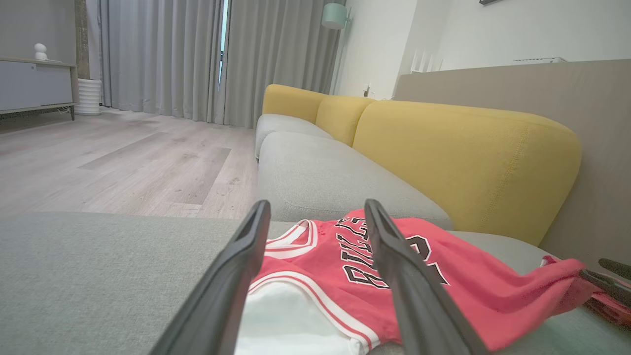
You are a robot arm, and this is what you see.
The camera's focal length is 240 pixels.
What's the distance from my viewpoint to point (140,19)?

8.9 ft.

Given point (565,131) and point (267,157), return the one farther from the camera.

Point (267,157).

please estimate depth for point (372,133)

4.7 ft.

